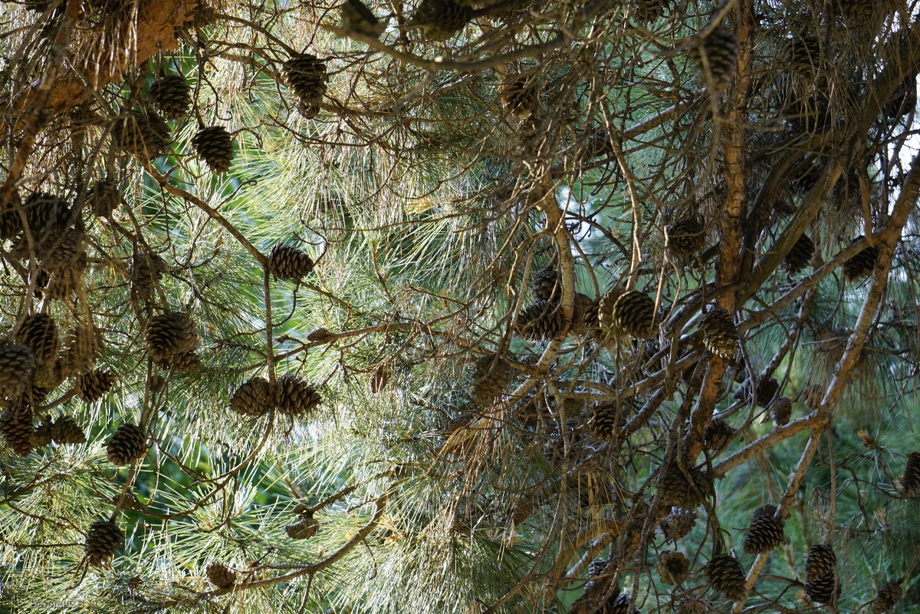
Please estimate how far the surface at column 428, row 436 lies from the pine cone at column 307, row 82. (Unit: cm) 77 centimetres.
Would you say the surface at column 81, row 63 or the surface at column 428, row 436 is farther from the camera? The surface at column 428, row 436.
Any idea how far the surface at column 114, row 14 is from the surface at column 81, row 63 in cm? 9 centimetres.
